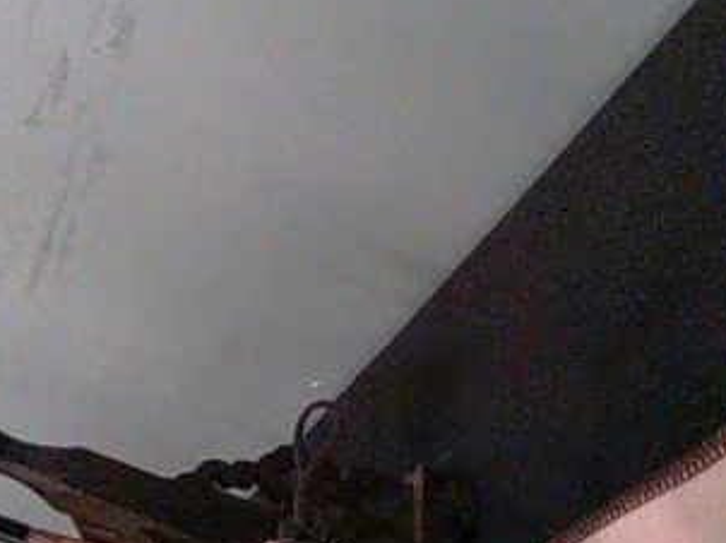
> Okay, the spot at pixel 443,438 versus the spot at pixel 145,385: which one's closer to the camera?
spot at pixel 443,438
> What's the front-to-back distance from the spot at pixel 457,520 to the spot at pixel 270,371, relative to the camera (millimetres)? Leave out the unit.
156
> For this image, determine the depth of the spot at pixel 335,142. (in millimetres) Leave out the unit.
371
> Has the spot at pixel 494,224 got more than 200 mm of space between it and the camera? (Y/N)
Y
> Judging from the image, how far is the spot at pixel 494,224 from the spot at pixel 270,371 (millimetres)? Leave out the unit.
139
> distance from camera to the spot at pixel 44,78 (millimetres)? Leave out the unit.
351
